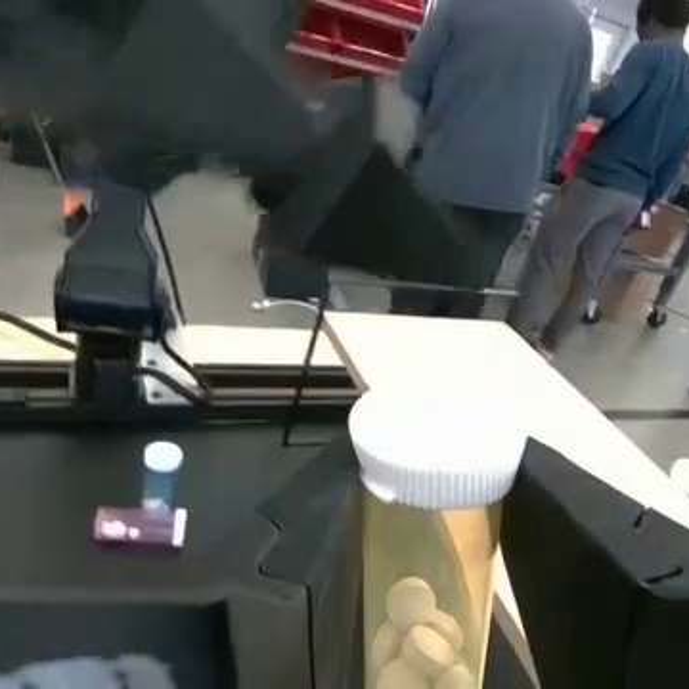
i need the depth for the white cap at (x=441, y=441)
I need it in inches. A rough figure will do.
4 in.

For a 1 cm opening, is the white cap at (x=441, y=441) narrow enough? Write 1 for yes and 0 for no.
0

